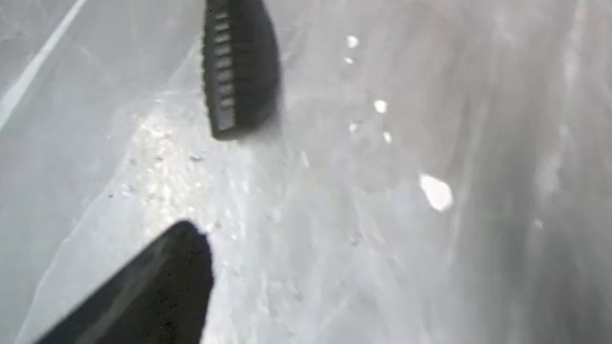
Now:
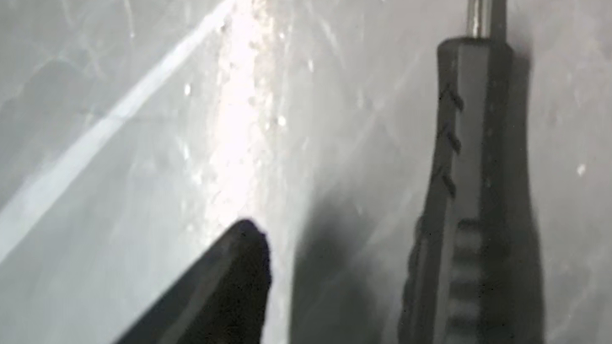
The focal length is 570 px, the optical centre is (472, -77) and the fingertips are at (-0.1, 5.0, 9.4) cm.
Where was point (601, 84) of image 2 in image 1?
out of view
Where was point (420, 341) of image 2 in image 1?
[208, 70]
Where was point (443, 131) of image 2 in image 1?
out of view
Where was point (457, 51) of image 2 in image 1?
out of view
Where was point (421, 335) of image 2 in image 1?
[208, 67]
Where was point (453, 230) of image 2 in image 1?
[214, 15]
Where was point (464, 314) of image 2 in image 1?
[223, 53]
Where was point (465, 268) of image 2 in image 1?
[222, 27]
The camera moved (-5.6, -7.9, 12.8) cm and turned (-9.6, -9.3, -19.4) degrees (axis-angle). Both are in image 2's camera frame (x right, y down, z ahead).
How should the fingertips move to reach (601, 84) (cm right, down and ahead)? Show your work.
Same point in image 1: out of view, so can't triangulate
Depth ≈ 11.6 cm
Right of the camera ≈ 2.6 cm
Down from the camera ≈ 3.1 cm
From the fingertips = (right, down, depth) - fingertips = (2.6, 3.1, 11.6) - (-0.1, 5.0, 9.4) = (2.7, -1.9, 2.2) cm
Between the fingers? no
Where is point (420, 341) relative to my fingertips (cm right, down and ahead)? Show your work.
Same point in image 1: (208, 70)
Lens distortion: small
Without the rotation = (208, 70) rotated by (9.6, 9.3, 19.4) degrees = (300, -106)
Shift in y = -106 - 341 = -447 px
Pixels from centre = -106 - (-77) = -29 px
Depth = (focal length * move down - pixels from centre * move ahead) / shift = (570 * (-7.9) - (-29) * 12.8) / (-447) = (-4503 - (-371.2)) / (-447) = -4131.8 / (-447) = 9.2 cm
Right of the camera ≈ -0.9 cm
Down from the camera ≈ 6.4 cm
From the fingertips = (right, down, depth) - fingertips = (-0.9, 6.4, 9.2) - (-0.1, 5.0, 9.4) = (-0.8, 1.4, -0.2) cm
Between the fingers? maybe
